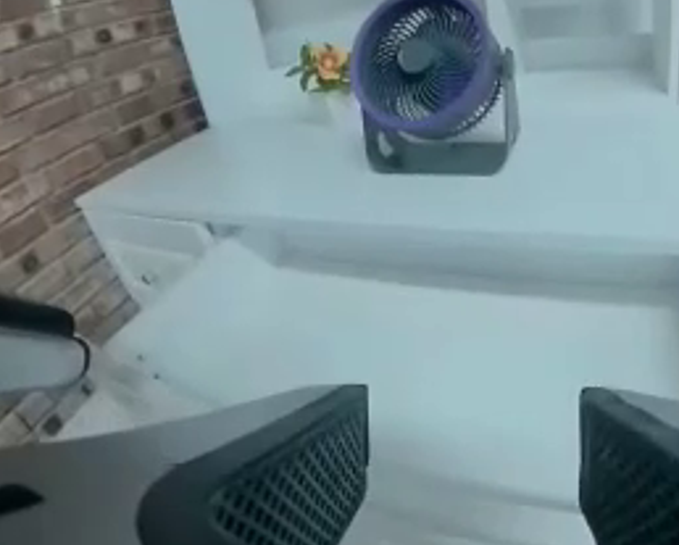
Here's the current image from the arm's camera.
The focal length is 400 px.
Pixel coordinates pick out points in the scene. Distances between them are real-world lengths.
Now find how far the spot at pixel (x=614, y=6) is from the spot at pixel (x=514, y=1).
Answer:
Approximately 235 millimetres
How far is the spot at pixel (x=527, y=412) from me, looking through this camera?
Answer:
Approximately 304 millimetres
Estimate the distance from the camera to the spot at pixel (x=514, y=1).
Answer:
Approximately 566 millimetres
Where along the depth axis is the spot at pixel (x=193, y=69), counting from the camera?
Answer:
Approximately 871 millimetres
